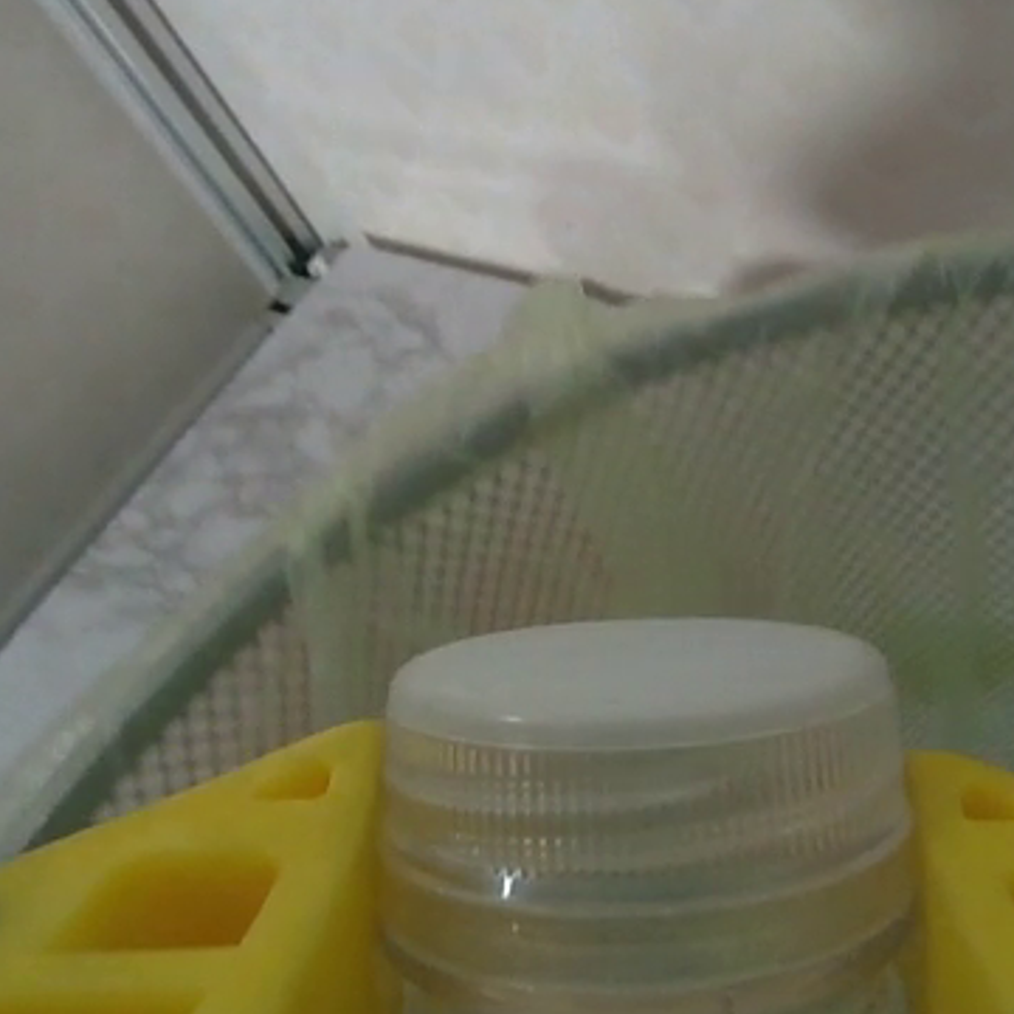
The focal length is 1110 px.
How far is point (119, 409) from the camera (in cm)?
67.8
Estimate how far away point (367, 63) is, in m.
0.540
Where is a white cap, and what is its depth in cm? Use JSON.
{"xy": [646, 815], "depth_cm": 7.0}
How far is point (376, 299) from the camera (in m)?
0.648
